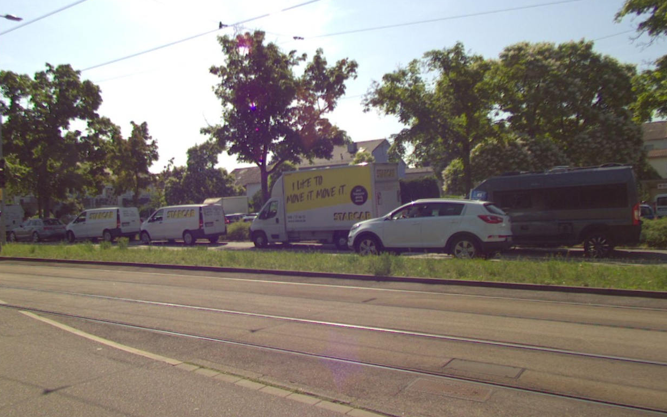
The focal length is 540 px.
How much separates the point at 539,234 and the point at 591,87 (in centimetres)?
3079

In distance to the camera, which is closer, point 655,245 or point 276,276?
point 276,276

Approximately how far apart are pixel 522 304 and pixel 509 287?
1.36 metres

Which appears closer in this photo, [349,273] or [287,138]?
[349,273]

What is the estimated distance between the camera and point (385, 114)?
67.0 feet

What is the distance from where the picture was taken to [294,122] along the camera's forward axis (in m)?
25.8

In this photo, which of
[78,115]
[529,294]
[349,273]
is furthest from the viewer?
[78,115]

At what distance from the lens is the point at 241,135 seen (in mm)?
26233

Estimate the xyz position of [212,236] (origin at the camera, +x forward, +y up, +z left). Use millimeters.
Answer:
(25306, -1306, 5822)

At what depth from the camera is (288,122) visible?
1016 inches

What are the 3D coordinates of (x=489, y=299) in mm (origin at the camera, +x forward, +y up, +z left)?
(8826, -1403, -2415)

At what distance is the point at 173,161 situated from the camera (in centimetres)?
3283

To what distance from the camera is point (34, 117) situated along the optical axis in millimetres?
32721

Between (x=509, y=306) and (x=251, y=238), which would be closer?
(x=509, y=306)

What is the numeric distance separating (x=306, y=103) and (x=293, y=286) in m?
15.6

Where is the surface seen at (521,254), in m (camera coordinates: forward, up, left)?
(13.14, -1.04, -4.29)

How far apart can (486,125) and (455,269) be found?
11.5m

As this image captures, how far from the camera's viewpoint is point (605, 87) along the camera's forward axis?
39.5m

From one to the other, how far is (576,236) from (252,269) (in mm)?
9840

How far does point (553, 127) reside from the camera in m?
40.8

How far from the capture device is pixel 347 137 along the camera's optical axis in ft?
86.1

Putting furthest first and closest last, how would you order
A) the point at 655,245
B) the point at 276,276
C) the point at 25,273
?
the point at 655,245, the point at 25,273, the point at 276,276

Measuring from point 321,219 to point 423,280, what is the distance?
10.6m
